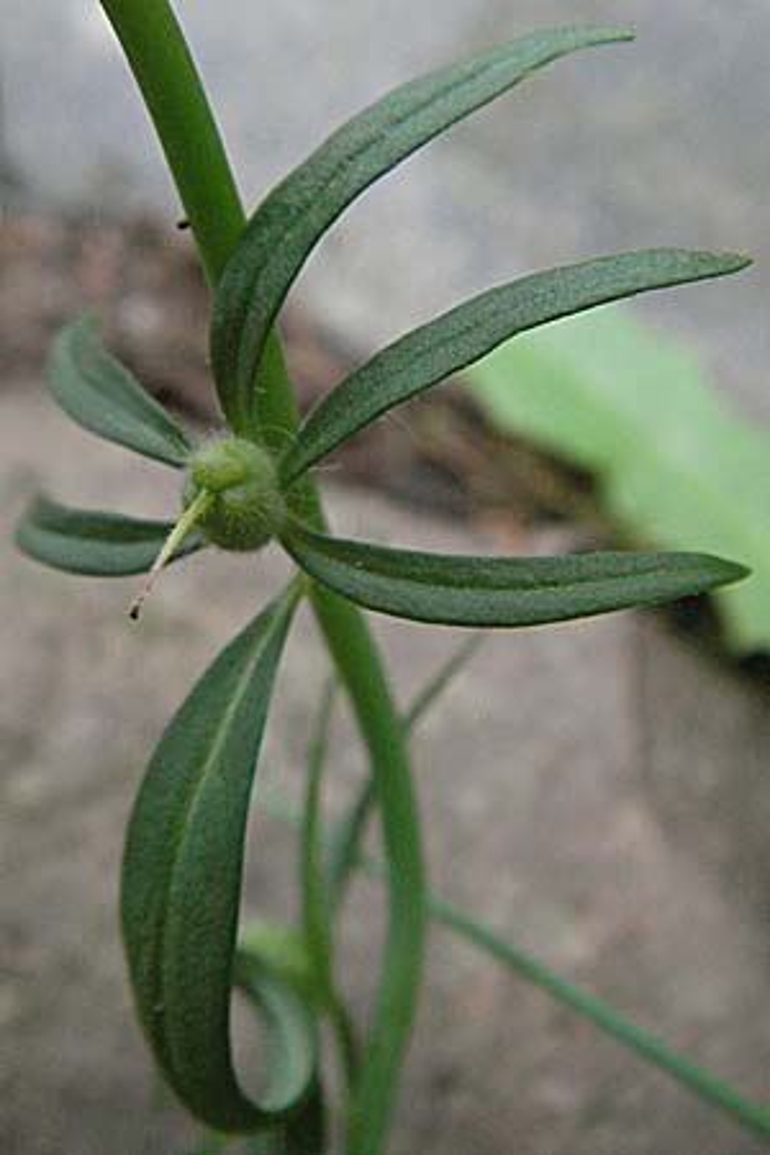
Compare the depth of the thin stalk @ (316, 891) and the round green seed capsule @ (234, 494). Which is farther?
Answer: the thin stalk
